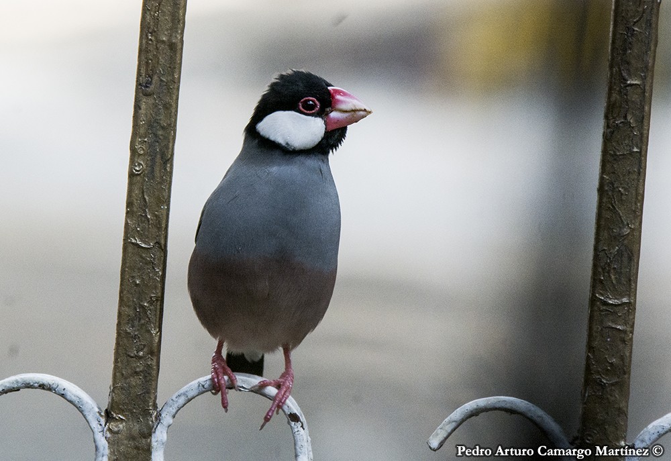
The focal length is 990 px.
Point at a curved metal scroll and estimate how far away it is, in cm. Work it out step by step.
Position in the image: (499, 406)
Endpoints: (433, 431), (553, 419)
Size in the image = √((553 − 433)² + (431 − 419)²) = 121 px
True size ≈ 4.0 cm
Depth = focal length × true size / size in the image = 990 × 4.0 / 121 = 32.7 cm
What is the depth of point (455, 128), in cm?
37.9
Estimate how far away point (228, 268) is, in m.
0.321
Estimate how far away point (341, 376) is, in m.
0.385
